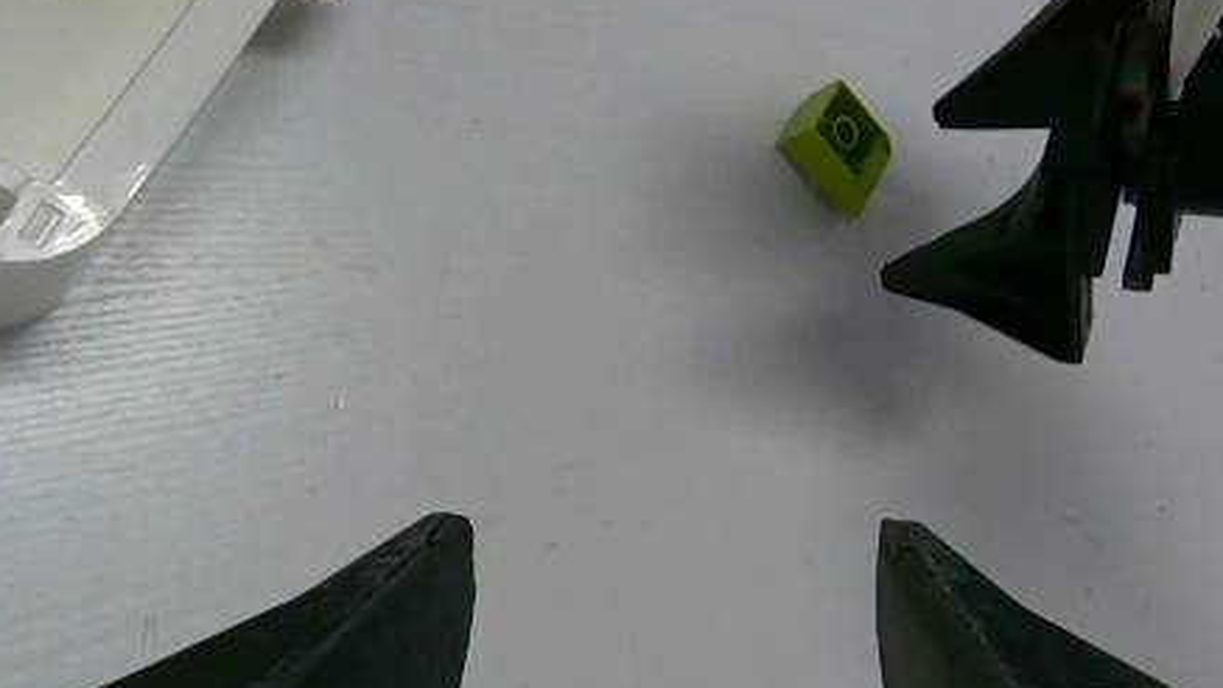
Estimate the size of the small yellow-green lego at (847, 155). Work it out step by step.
Physical span ≈ 4.5 cm
Opposite edges: (802, 108), (875, 185)
Apparent span = √((875 - 802)² + (185 - 108)²) = 106 px
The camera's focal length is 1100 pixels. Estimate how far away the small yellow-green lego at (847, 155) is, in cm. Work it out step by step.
Distance = focal length · physical span / apparent span = 1100 · 4.5 / 106 = 46.7 cm
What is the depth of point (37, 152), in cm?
28.8
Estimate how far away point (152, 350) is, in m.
0.301
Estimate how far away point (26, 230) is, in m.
0.220
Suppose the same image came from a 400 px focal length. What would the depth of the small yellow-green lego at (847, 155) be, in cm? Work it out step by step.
Distance = focal length · physical span / apparent span = 400 · 4.5 / 106 = 17.0 cm
